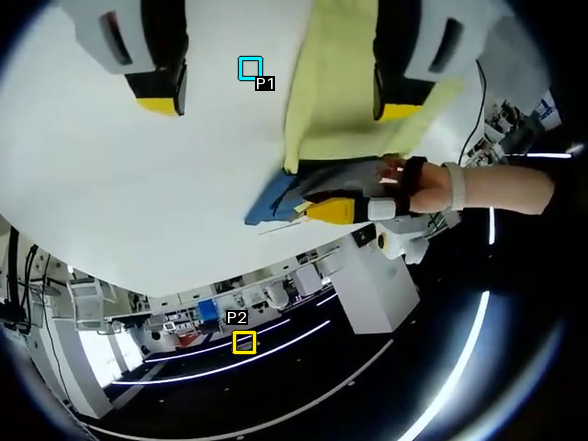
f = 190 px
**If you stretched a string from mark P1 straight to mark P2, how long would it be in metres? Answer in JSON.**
{"estimate_m": 6.48}

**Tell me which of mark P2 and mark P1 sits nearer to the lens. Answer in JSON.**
{"estimate": "mark P1"}

